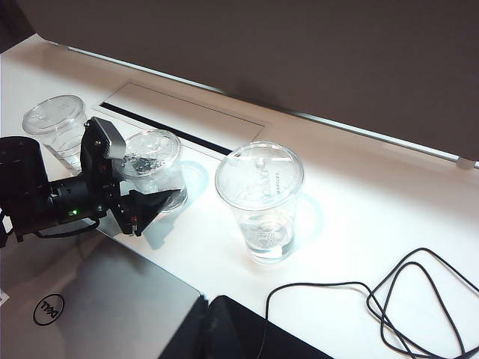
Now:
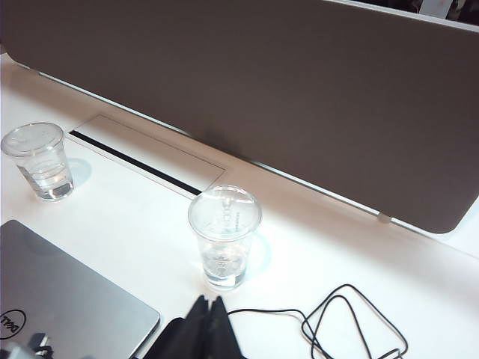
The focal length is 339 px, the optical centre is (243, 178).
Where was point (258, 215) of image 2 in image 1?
[300, 174]
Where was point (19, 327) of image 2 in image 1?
[58, 312]
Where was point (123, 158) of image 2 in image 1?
[153, 125]
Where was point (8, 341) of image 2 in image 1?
[47, 328]
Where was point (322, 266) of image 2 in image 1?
[387, 228]
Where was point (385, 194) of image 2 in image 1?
[466, 132]
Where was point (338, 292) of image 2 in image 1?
[411, 259]
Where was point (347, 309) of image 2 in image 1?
[424, 277]
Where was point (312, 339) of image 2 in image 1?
[381, 316]
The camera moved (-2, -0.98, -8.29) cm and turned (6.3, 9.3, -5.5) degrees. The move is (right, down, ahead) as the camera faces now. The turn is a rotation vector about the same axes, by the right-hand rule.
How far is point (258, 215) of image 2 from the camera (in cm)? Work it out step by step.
Match in image 1: (300, 174)
Lens distortion: small
Corrected for the turn = (300, 174) rotated by (-6.3, -9.3, 5.5) degrees = (243, 214)
Disparity in x = 243 - 258 = -15 px
Pixels from centre = 243 - 243 = 0 px
Depth = (focal length · move right - pixels from centre · move ahead) / disparity = (339 · (-2) - 0 · (-8.29)) / (-15) = (-678 - 0) / (-15) = -678 / (-15) = 45.2 cm
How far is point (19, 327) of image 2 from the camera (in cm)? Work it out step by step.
Match in image 1: (58, 312)
Lens distortion: small
Corrected for the turn = (58, 312) rotated by (-6.3, -9.3, 5.5) degrees = (-51, 352)
Disparity in x = -51 - 19 = -70 px
Pixels from centre = -51 - 243 = -294 px
Depth = (focal length · move right - pixels from centre · move ahead) / disparity = (339 · (-2) - (-294) · (-8.29)) / (-70) = (-678 - 2437.26) / (-70) = -3115.26 / (-70) = 44.5 cm
